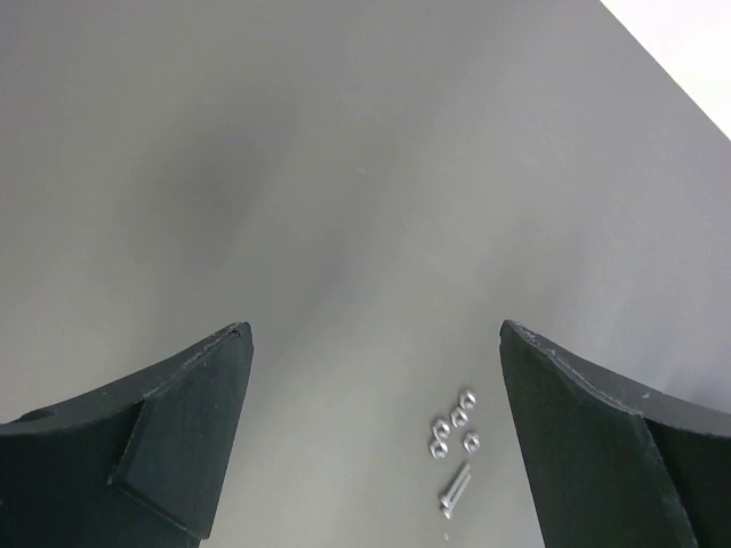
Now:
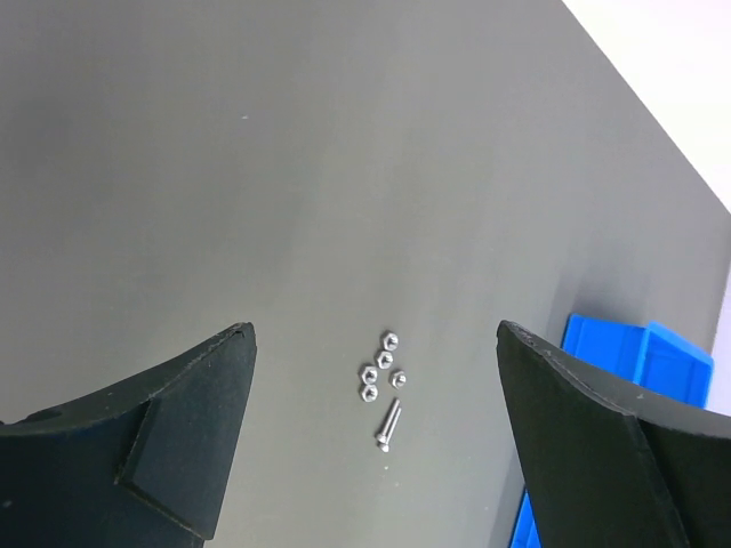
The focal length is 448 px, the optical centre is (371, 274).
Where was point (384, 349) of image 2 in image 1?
[459, 406]
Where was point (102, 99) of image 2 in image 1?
[246, 145]
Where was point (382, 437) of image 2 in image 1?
[446, 501]
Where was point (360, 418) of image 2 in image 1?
[426, 474]
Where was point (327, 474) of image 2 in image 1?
[384, 525]
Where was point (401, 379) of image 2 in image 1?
[474, 442]
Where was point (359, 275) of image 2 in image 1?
[442, 326]
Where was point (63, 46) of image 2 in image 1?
[227, 105]
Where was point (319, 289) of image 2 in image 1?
[401, 333]
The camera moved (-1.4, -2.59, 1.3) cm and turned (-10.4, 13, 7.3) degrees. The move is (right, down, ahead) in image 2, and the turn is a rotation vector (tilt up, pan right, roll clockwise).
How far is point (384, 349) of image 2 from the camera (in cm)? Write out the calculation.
Same point in image 1: (459, 406)
Lens distortion: small
Corrected for the turn = (459, 406) rotated by (10.4, -13, -7.3) degrees = (365, 314)
Parallax in y = 314 - 349 = -35 px
Pixels from centre = 314 - 274 = 40 px
Depth = (focal length * move down - pixels from centre * move ahead) / parallax = (448 * (-2.59) - 40 * 1.3) / (-35) = (-1160.32 - 52) / (-35) = -1212.32 / (-35) = 34.6 cm
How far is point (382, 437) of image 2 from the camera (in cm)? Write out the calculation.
Same point in image 1: (446, 501)
Lens distortion: small
Corrected for the turn = (446, 501) rotated by (10.4, -13, -7.3) degrees = (363, 400)
Parallax in y = 400 - 437 = -37 px
Pixels from centre = 400 - 274 = 126 px
Depth = (focal length * move down - pixels from centre * move ahead) / parallax = (448 * (-2.59) - 126 * 1.3) / (-37) = (-1160.32 - 163.8) / (-37) = -1324.12 / (-37) = 35.8 cm
